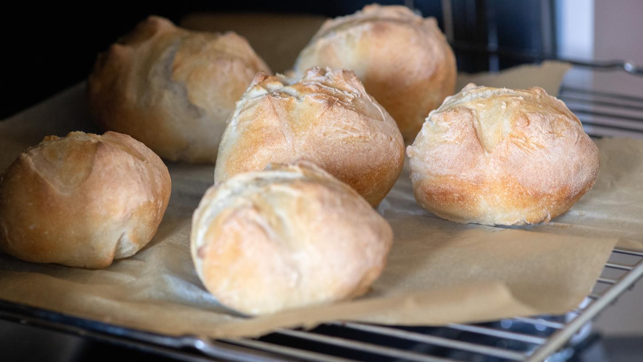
How far is the crusty bread roll at (x=286, y=240) from me, looking through this camera, in cm? Use a full sentence. Seen from the camera, the crusty bread roll at (x=286, y=240) lies at a depth of 50.6 cm.
distance from camera to the surface at (x=469, y=137), in cm? Use a full sentence. Relative to the camera, the surface at (x=469, y=137) sits at a depth of 60.9 cm.
Which has the lower depth value, the surface at (x=205, y=265) or the surface at (x=539, y=186)? Use a full sentence. Measured from the camera, the closer of the surface at (x=205, y=265) and the surface at (x=539, y=186) is the surface at (x=205, y=265).
Depth reading at the surface at (x=248, y=184), in cm? Use a full sentence. The camera's distance to the surface at (x=248, y=184) comes out to 53.7 cm.
If you measured straight from the surface at (x=469, y=137) to the crusty bread roll at (x=286, y=240) with a ruler, what would you get, in cm? Use a full sentence. Taking depth into account, the surface at (x=469, y=137) and the crusty bread roll at (x=286, y=240) are 15.3 cm apart.
